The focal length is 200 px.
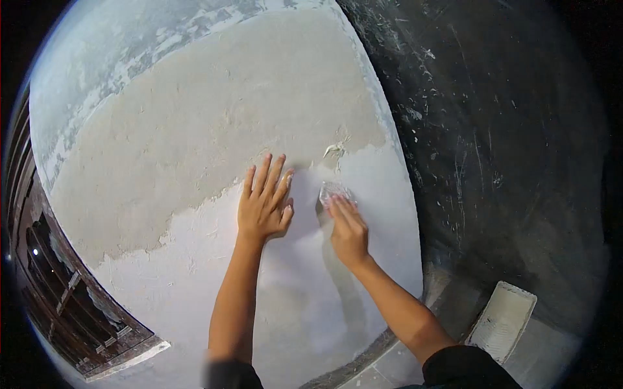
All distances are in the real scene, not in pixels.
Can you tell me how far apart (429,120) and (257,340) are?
2.825ft

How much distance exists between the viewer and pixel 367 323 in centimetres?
70.1

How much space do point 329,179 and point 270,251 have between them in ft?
0.679

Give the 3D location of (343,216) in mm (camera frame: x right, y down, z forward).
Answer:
(62, 33, 378)

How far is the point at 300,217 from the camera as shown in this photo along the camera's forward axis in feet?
1.436

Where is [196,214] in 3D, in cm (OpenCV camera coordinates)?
(-21.9, 2.9, 33.5)

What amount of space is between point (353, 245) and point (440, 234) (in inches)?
34.87

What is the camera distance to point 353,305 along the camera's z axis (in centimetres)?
61.4

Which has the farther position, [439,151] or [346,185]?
[439,151]

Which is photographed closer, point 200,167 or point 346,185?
point 200,167

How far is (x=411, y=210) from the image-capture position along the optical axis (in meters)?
0.615

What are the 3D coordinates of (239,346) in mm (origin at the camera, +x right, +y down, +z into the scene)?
(-104, 214, 216)

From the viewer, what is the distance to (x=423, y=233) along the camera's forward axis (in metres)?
1.132

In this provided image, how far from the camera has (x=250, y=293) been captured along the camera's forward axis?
0.951ft

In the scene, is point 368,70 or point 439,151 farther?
point 439,151

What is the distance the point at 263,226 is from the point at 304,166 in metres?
0.152

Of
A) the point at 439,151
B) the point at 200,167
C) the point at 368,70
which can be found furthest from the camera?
the point at 439,151

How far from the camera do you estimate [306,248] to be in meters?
0.462

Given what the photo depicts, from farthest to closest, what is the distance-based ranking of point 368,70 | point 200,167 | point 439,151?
point 439,151
point 368,70
point 200,167

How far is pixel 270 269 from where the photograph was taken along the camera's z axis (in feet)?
1.426

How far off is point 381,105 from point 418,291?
87.8 centimetres

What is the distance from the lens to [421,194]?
835 mm

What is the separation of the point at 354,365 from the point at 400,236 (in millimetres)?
843
